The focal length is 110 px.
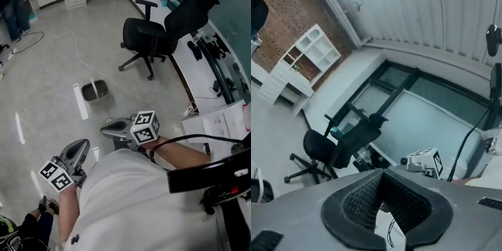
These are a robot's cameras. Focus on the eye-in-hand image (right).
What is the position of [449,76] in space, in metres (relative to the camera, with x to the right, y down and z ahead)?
(1.361, -0.908, 1.641)

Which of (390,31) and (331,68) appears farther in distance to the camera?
(331,68)

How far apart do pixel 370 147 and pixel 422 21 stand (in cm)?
252.9

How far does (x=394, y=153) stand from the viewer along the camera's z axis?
1.799 meters

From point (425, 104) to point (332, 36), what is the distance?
9.674ft

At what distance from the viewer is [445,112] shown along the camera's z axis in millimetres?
1634

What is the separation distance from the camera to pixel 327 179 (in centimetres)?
147.1

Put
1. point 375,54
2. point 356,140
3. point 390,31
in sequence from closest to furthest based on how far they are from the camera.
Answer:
1. point 356,140
2. point 390,31
3. point 375,54

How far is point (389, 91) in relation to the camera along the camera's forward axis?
218.8 cm

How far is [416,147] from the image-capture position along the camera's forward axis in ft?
5.525

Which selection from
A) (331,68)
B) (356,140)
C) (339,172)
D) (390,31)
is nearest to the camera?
(356,140)

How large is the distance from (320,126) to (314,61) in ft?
5.391

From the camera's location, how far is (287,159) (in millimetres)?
1186

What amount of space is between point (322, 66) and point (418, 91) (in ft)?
8.121

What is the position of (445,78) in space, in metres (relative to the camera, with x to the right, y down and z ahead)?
(1.343, -0.912, 1.759)

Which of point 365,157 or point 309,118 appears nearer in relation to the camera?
point 365,157

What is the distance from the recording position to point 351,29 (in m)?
2.121

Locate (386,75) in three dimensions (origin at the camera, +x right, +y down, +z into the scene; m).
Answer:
(0.265, -1.304, 2.605)

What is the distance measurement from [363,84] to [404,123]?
4.632 ft

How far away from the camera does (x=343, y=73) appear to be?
8.640 ft

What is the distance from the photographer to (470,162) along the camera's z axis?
1.227m

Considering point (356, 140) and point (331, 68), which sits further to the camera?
point (331, 68)

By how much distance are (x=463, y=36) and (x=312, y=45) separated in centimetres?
304.2
